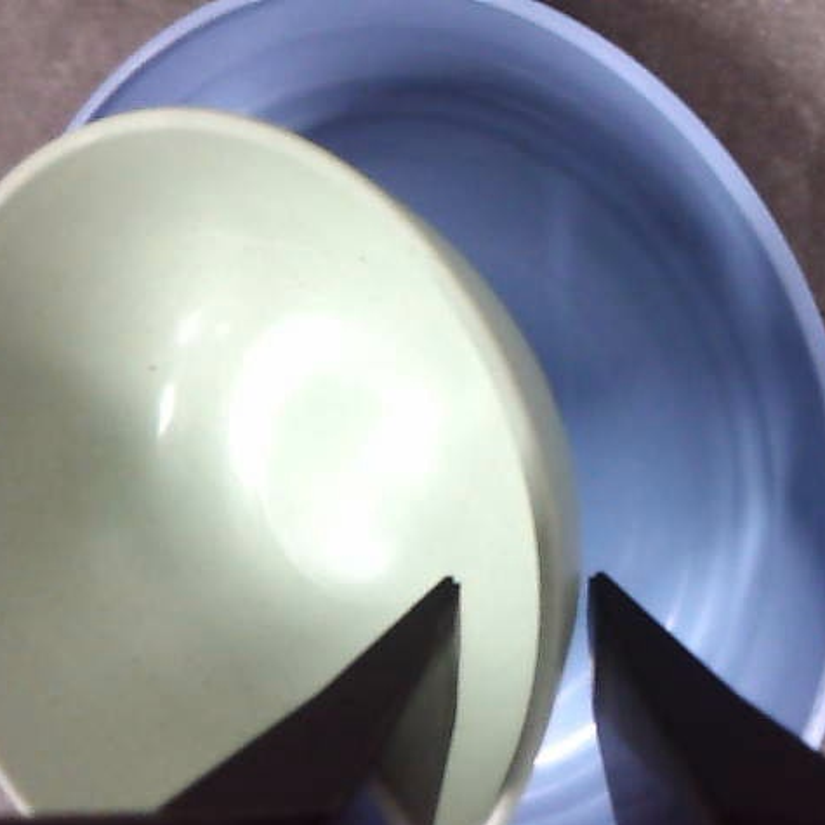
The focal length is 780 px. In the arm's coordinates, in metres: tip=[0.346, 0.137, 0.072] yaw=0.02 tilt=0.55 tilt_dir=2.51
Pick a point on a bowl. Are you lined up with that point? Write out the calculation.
Bowl: at (254, 412)
Spot straight below the gripper: (609, 553)
Gap right in the picture ≈ -0.080 m
Gap up in the picture ≈ 0.027 m
Picture right, in the arm's axes = (cos(yaw), sin(yaw)) = (cos(0.02), sin(0.02)) = (1.000, 0.020)
Picture up, in the arm's axes = (-sin(yaw), cos(yaw)) = (-0.020, 1.000)
Move = gap right × picture right + gap up × picture up = -0.080 × (1.000, 0.020) + 0.027 × (-0.020, 1.000) = (-0.081, 0.025) m
New position = tip + move = (0.346, 0.137) + (-0.081, 0.025) = (0.265, 0.162) m
Distance to move = √((-0.081)² + 0.025²) = 0.085 m
Lined up (within 0.02 m)? 0.085 ≥ 0.02, so no
